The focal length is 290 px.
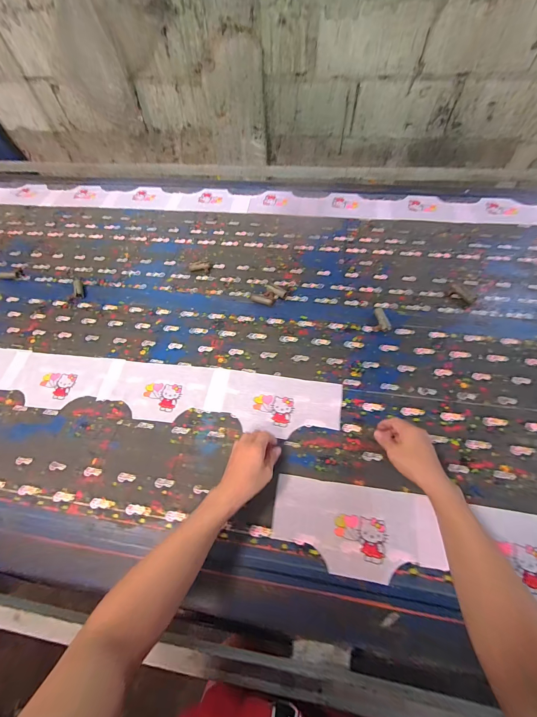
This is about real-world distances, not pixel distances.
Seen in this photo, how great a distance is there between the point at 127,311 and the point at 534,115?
1716 millimetres

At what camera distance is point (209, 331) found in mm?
735

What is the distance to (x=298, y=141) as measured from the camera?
140.4cm

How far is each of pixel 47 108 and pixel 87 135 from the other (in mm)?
187

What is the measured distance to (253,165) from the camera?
1486 mm

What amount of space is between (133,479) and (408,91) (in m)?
1.685

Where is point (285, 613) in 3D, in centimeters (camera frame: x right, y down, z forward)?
(2.7, 39.7, 45.8)

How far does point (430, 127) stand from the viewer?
4.188 feet

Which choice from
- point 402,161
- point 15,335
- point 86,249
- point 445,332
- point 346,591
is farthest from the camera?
point 402,161

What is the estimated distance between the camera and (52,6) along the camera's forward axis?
1.175m

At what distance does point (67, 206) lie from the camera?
1.065 m

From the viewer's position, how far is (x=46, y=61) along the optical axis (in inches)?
53.27

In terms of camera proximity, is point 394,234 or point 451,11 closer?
point 394,234

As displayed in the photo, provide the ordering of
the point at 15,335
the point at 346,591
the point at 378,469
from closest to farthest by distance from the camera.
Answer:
1. the point at 346,591
2. the point at 378,469
3. the point at 15,335

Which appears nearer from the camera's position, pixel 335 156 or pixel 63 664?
pixel 63 664

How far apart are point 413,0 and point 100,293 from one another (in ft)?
4.662

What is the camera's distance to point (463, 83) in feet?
3.769

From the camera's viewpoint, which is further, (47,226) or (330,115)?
(330,115)

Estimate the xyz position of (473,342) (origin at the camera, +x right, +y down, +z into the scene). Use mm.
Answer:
(462, -36, 661)

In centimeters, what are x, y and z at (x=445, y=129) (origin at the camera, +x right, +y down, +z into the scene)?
(76.6, -98.8, 126.9)

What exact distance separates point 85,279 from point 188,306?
1.132 ft

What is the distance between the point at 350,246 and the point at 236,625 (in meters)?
0.890

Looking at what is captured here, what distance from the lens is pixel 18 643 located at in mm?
1259
